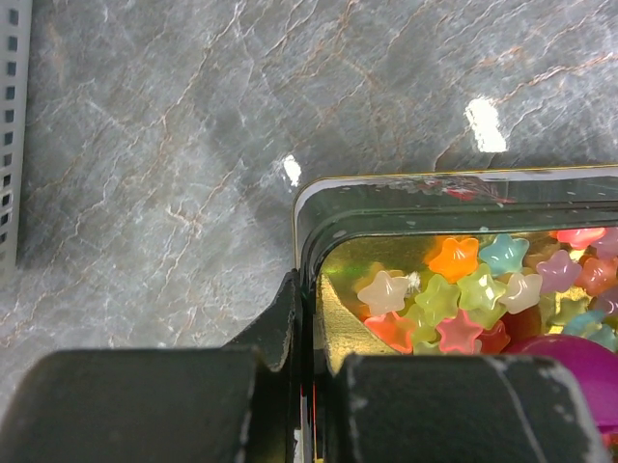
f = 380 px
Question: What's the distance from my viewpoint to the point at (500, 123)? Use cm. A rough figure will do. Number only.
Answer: 18

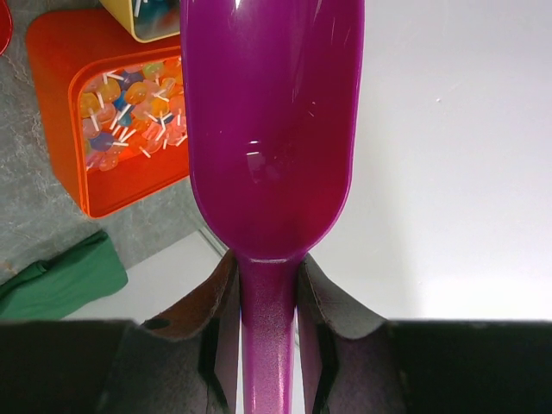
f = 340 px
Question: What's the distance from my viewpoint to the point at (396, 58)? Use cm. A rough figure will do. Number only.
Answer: 46

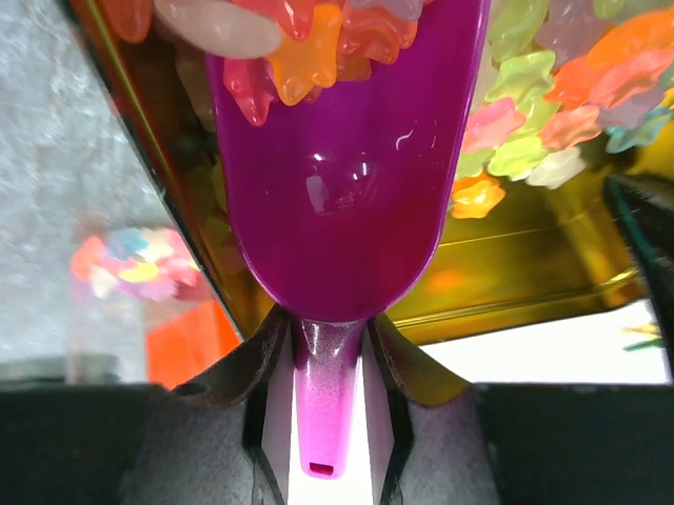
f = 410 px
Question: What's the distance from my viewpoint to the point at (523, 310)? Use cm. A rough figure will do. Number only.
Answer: 19

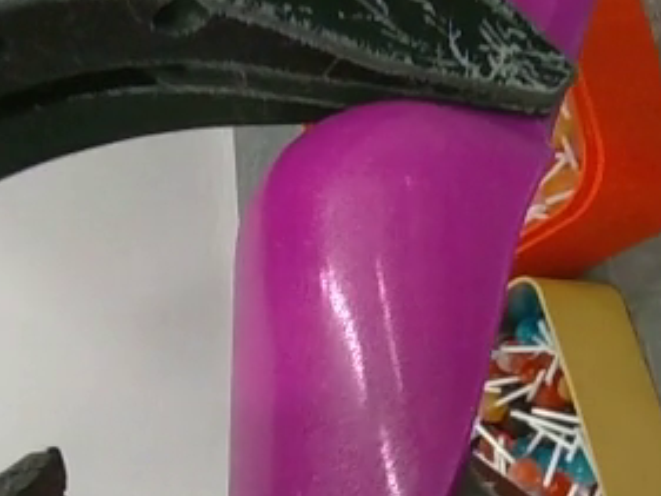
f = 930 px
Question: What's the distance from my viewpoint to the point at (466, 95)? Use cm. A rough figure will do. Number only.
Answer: 18

